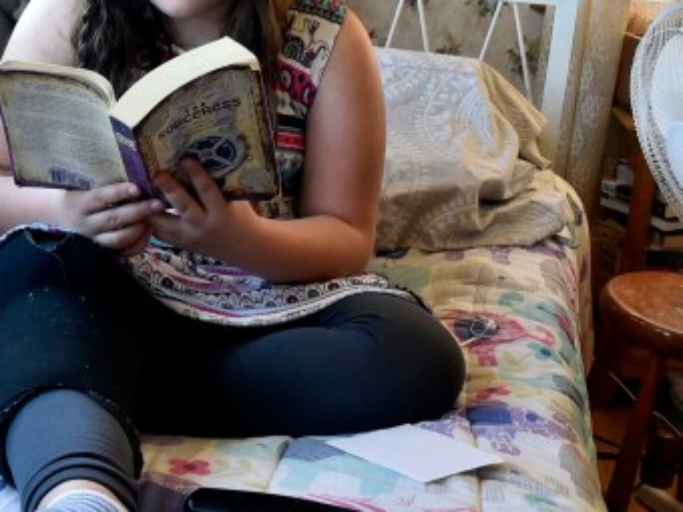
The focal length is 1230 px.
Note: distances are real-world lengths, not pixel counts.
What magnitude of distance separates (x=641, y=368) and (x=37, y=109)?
171cm

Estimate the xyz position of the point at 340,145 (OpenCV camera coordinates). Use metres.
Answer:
(0.00, -0.13, 1.43)

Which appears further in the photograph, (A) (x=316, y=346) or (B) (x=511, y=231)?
(B) (x=511, y=231)

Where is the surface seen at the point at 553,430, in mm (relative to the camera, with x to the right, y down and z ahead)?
(221, 183, 1328)

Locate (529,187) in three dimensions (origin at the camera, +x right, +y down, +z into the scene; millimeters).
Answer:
(308, -114, 2072)

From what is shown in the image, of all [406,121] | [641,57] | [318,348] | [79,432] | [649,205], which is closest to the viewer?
[79,432]

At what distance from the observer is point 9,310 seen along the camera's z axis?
3.97 ft

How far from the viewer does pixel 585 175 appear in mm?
2575

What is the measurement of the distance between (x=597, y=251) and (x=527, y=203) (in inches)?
28.8

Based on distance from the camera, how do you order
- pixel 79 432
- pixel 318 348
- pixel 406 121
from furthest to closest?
pixel 406 121 > pixel 318 348 > pixel 79 432

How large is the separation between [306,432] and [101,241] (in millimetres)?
287

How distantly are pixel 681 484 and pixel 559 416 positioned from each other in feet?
2.51

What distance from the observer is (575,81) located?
2515 millimetres

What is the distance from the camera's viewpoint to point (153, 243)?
4.61 ft

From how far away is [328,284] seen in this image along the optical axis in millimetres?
1351

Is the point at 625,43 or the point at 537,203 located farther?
the point at 625,43

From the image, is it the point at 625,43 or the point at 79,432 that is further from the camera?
the point at 625,43

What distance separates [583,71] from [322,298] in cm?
136

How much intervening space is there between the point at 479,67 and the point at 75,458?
130 cm

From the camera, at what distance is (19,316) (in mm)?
1190

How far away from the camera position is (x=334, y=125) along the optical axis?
1.43 m

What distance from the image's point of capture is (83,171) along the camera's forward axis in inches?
45.2

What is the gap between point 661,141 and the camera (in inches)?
67.9
